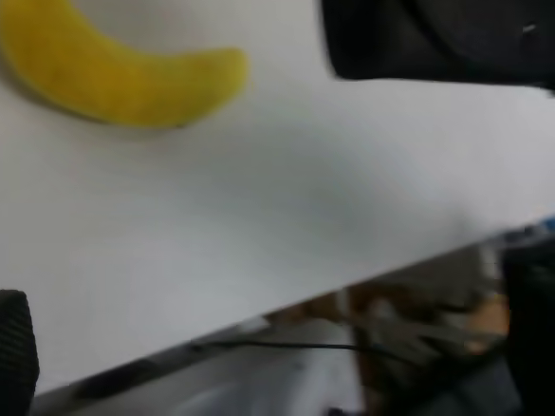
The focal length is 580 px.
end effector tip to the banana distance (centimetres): 26
